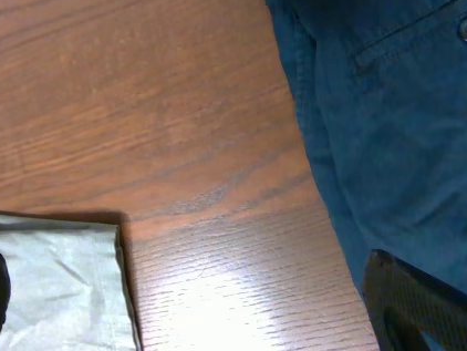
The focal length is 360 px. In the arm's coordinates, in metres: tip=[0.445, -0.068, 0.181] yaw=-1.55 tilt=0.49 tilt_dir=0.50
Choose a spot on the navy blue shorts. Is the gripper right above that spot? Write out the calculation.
Navy blue shorts: at (408, 26)
Going straight down, the gripper lands at: (243, 196)
Error right in the image ≈ 0.108 m
Error up in the image ≈ 0.117 m
Image right, in the arm's axes = (cos(yaw), sin(yaw)) = (cos(-1.55), sin(-1.55)) = (0.021, -1.000)
Image up, in the arm's axes = (-sin(yaw), cos(yaw)) = (1.000, 0.021)
Move = error right · image right + error up · image up = 0.108 · (0.021, -1.000) + 0.117 · (1.000, 0.021) = (0.119, -0.106) m
New position = tip + move = (0.445, -0.068) + (0.119, -0.106) = (0.564, -0.174) m
Distance to move = √(0.119² + (-0.106)²) = 0.159 m
Lined up (within 0.02 m)? 0.159 ≥ 0.02, so no
